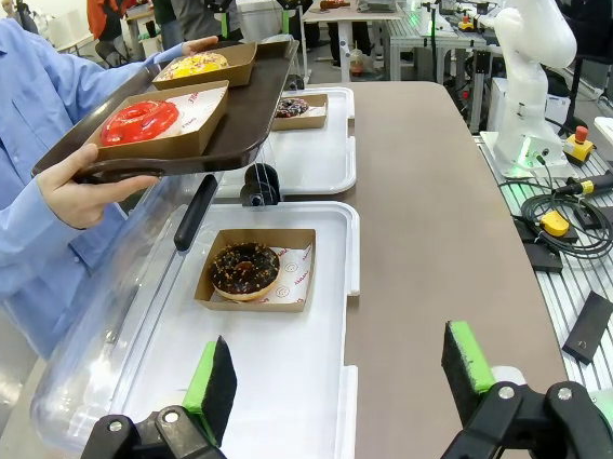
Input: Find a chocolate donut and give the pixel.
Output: 244,269
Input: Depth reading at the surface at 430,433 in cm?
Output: 34.8 centimetres
